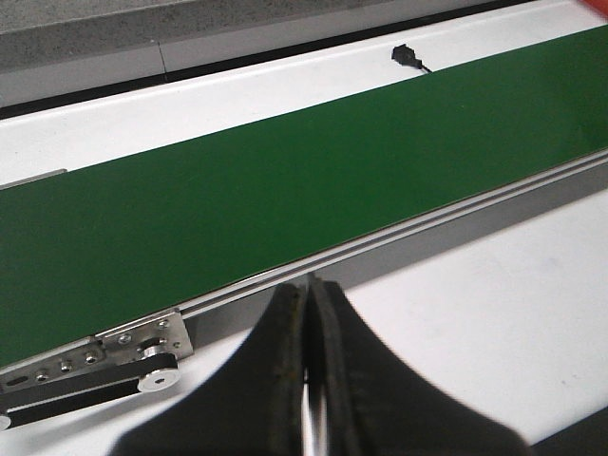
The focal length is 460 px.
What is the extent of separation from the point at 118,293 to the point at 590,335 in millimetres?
347

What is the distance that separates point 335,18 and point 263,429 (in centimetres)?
59.0

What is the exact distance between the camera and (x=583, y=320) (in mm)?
367

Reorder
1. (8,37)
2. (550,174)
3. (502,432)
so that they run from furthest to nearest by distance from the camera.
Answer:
(8,37) > (550,174) > (502,432)

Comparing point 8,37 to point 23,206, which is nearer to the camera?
point 23,206

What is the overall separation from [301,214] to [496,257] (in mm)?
181

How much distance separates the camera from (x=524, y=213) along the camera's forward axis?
429mm

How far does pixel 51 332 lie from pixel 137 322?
0.051 meters

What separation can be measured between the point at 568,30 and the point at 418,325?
0.508 m

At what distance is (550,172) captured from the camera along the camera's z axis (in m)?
0.377

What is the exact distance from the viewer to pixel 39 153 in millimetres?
483

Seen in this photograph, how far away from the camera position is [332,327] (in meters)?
0.095

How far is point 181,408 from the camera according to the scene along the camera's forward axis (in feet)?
0.219

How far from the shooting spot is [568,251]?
0.408 metres

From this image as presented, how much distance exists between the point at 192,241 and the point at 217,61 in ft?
1.028

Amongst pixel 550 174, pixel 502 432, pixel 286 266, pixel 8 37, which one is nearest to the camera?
pixel 502 432

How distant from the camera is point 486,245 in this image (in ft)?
1.351

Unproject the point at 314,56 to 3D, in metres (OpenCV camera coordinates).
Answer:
(0.013, -0.192, 0.596)

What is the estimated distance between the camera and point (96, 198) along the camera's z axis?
0.358m

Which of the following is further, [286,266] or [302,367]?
[286,266]

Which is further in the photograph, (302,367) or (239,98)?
(239,98)

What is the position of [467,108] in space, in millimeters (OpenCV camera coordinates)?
(147, -88, 421)

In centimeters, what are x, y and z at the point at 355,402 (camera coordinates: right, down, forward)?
(0.7, 2.8, 6.8)
